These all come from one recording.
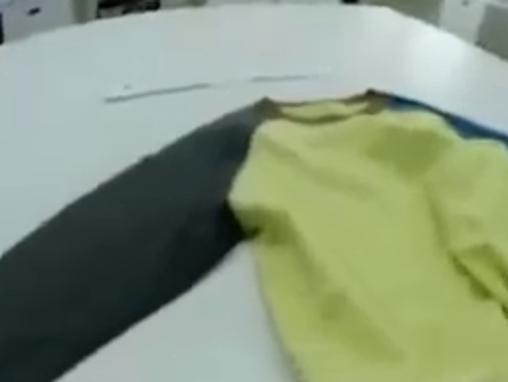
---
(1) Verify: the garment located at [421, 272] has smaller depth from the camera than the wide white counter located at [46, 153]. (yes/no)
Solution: yes
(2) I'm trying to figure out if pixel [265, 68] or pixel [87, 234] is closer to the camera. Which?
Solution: pixel [87, 234]
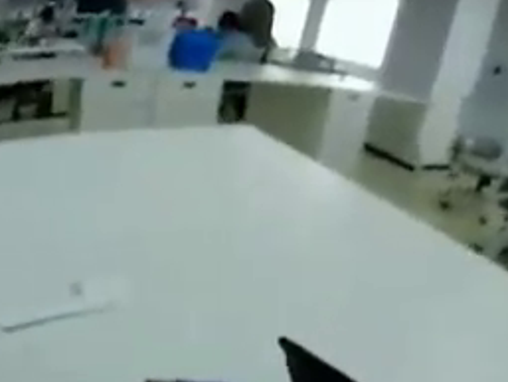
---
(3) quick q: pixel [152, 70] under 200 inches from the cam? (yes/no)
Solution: yes
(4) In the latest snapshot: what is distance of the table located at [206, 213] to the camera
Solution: 21.2 inches
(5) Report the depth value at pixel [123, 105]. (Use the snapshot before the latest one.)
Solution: 17.8 inches
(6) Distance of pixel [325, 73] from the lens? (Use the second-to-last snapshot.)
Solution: 20.9 inches
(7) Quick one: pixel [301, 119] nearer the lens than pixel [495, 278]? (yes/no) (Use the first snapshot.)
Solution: no
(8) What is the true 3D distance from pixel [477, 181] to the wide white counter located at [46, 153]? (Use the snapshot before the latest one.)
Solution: 14.8 inches
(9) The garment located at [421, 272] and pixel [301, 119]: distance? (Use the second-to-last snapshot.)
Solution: 8.5 inches
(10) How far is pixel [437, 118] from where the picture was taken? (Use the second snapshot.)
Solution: 148.8 inches
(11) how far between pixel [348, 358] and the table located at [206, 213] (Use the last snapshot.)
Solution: 11.5 inches
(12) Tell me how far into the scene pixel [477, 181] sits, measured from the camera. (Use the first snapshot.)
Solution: 10.3 inches
